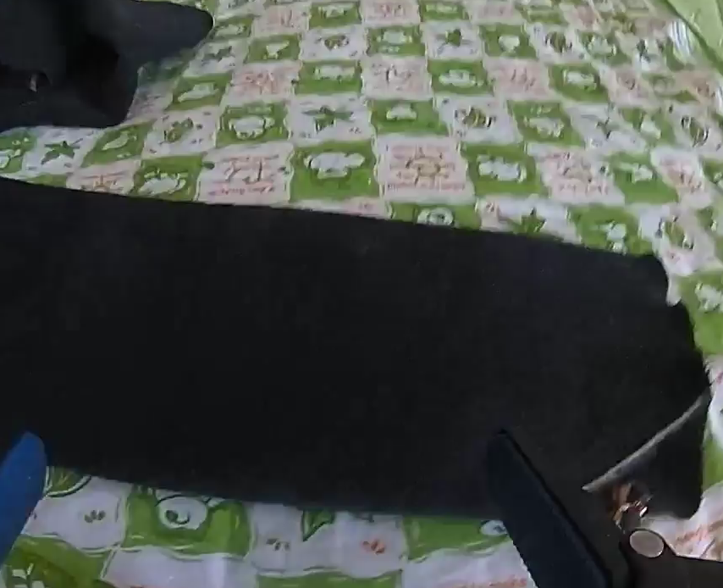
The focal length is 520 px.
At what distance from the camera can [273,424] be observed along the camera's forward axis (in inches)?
5.83

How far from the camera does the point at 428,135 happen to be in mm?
253

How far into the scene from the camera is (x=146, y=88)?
0.306 metres

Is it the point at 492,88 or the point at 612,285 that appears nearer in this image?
the point at 612,285

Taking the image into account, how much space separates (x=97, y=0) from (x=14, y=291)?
0.203 metres

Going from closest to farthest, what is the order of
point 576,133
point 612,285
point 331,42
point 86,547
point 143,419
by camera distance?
point 86,547 → point 143,419 → point 612,285 → point 576,133 → point 331,42

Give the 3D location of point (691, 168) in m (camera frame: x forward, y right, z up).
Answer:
(0.256, 0.198, 0.069)

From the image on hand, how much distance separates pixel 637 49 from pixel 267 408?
38.0 centimetres

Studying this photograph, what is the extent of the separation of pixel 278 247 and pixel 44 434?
0.106 m

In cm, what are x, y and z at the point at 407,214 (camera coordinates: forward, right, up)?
(21.4, 1.9, 3.2)

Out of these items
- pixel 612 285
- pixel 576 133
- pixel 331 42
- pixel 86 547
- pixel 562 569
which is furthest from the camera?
pixel 331 42

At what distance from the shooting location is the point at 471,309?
0.169 metres

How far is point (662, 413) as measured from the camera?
13.8cm

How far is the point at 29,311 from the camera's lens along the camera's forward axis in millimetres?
171

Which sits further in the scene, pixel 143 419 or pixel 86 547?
pixel 143 419

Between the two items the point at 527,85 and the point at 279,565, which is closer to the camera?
the point at 279,565

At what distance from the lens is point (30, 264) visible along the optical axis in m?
0.185

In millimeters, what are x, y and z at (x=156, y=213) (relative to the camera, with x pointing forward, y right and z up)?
(200, -83, 33)

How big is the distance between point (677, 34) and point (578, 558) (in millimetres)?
458

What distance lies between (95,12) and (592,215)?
30.5 centimetres

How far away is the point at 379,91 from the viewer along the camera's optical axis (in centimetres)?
28.3

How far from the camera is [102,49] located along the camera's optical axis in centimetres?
28.2

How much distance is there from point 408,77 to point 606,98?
0.130 metres
